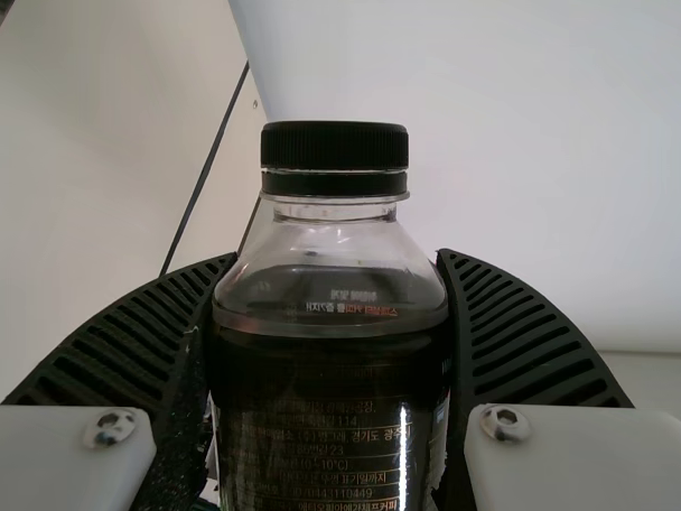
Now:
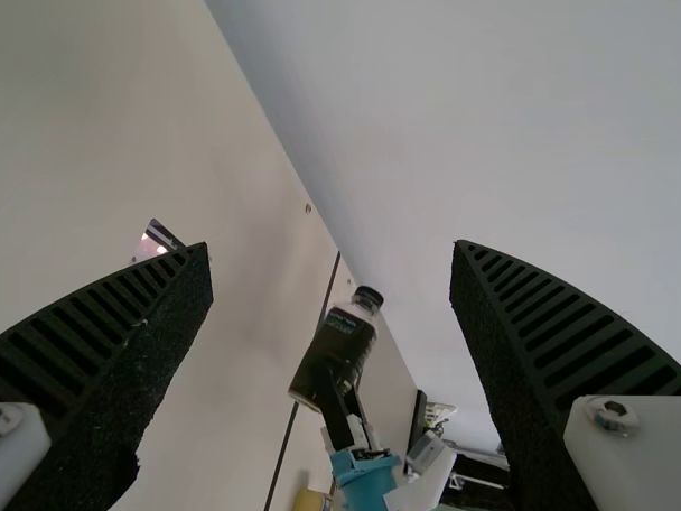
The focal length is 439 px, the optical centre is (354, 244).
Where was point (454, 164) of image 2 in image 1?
out of view
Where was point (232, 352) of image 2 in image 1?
[104, 155]
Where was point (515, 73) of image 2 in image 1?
out of view
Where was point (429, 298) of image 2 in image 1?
hidden
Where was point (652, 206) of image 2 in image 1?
[610, 70]
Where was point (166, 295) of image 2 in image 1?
on the gripper
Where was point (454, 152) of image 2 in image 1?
out of view
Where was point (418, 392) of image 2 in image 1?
hidden
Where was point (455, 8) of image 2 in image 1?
out of view
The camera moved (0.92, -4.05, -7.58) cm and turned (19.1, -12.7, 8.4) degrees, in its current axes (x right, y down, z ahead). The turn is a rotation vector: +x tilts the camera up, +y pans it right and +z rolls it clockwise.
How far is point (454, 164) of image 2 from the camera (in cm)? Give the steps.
Match in image 1: out of view, so can't triangulate
Depth ≈ 59.6 cm
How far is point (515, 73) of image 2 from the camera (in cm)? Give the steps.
Match in image 1: out of view, so can't triangulate
Depth ≈ 46.0 cm
